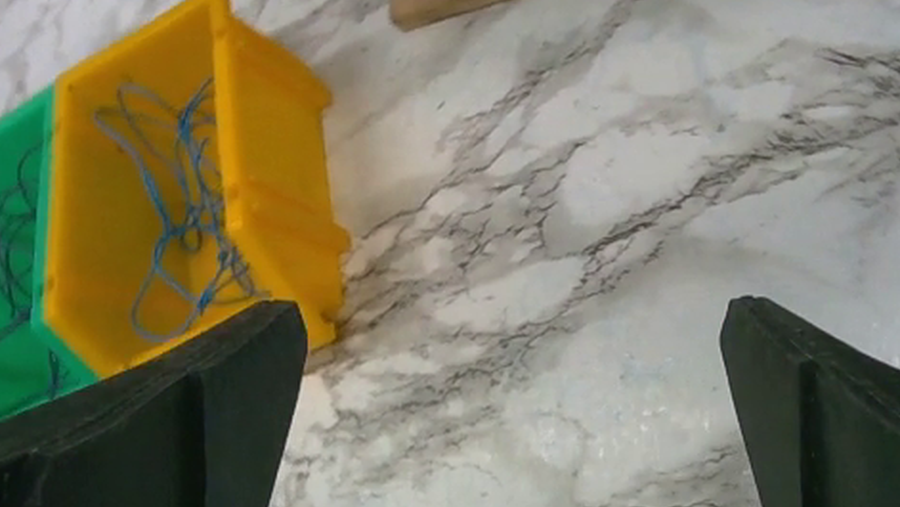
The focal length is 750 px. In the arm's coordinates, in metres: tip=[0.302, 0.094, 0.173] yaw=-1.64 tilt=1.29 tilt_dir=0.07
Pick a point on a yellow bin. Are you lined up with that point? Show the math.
Yellow bin: pixel (272, 100)
Spot straight below the gripper: (708, 414)
Offset right in the image ≈ -0.189 m
Offset up in the image ≈ 0.158 m
Image right, in the arm's axes = (cos(yaw), sin(yaw)) = (cos(-1.64), sin(-1.64)) = (-0.069, -0.998)
Image up, in the arm's axes = (-sin(yaw), cos(yaw)) = (0.998, -0.069)
Move = offset right × image right + offset up × image up = -0.189 × (-0.069, -0.998) + 0.158 × (0.998, -0.069) = (0.171, 0.178) m
New position = tip + move = (0.302, 0.094) + (0.171, 0.178) = (0.473, 0.272) m
Distance to move = √(0.171² + 0.178²) = 0.247 m
Lined up (within 0.02 m)? 0.247 ≥ 0.02, so no
